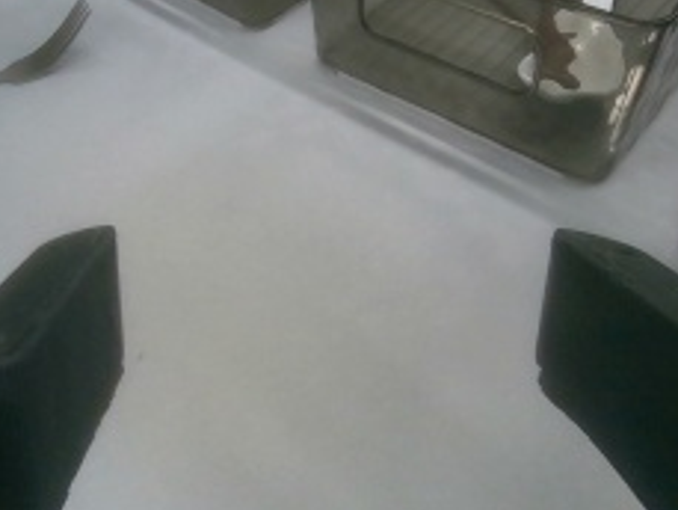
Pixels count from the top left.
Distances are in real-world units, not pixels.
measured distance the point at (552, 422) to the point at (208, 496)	4.4 inches
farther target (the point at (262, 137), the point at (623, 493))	The point at (262, 137)
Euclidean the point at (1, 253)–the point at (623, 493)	9.7 inches
